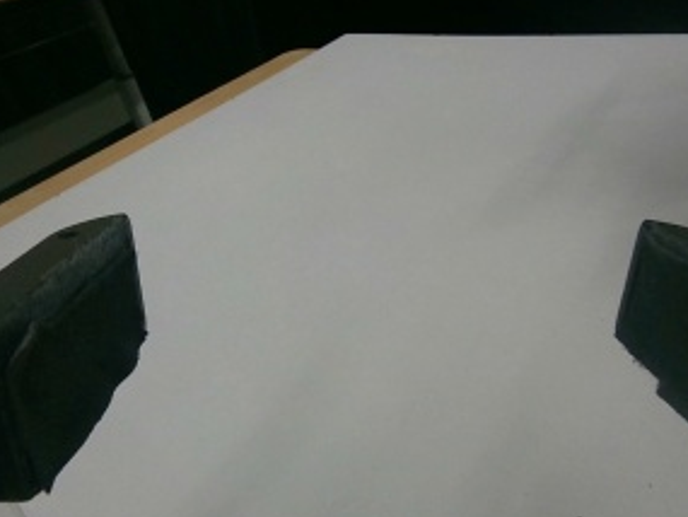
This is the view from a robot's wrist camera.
- Which has the larger distance to the camera, point (x=595, y=450) or point (x=203, y=293)?
- Point (x=203, y=293), I'd say.
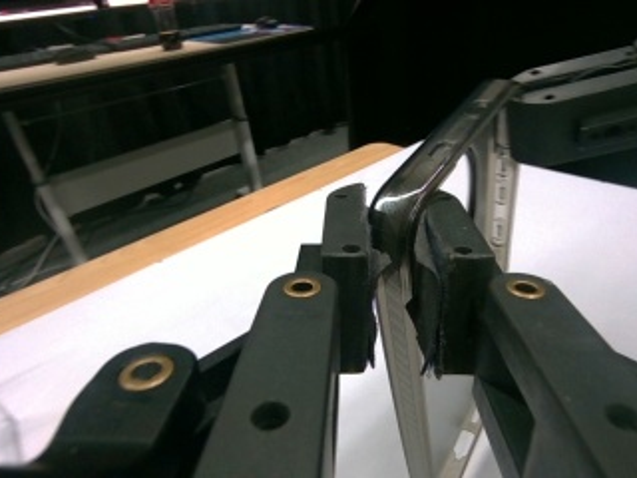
- Which has the larger distance to the camera, point (x=208, y=52) or point (x=279, y=367)?
- Point (x=208, y=52), I'd say.
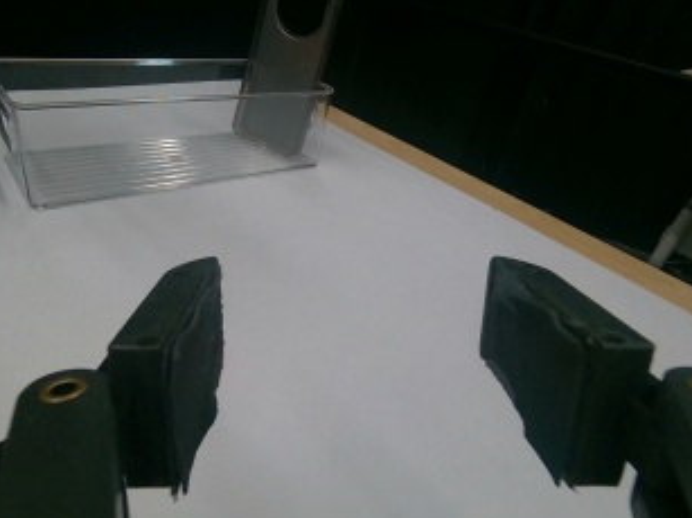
- Which has the larger distance to the camera, point (x=499, y=480) or point (x=679, y=219)?
- Point (x=679, y=219), I'd say.
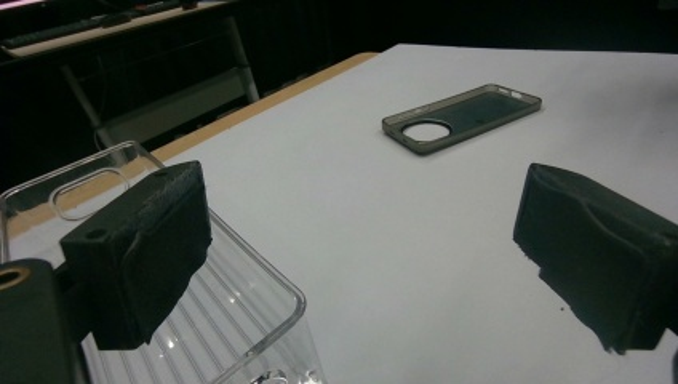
- Which has the larger distance to the camera, point (x=227, y=120) or point (x=648, y=76)?
- Point (x=227, y=120), I'd say.
